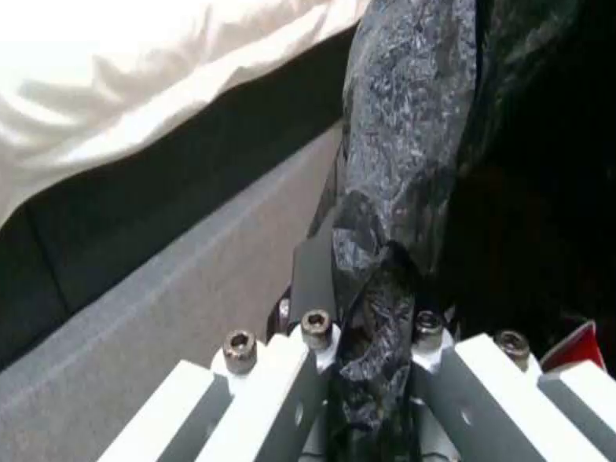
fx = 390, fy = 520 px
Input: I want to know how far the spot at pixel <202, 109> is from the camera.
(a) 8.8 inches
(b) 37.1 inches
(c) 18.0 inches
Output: c
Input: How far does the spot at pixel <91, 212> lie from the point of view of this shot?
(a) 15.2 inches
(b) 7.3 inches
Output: a
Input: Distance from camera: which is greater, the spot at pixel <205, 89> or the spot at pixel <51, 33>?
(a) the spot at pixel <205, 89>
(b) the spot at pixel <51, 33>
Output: a
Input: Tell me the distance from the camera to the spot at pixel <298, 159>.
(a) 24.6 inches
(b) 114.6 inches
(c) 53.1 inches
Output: a
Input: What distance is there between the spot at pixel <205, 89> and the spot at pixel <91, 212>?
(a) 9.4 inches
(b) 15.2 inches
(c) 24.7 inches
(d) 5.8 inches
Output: d
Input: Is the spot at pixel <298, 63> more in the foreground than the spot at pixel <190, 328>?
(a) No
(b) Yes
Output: a
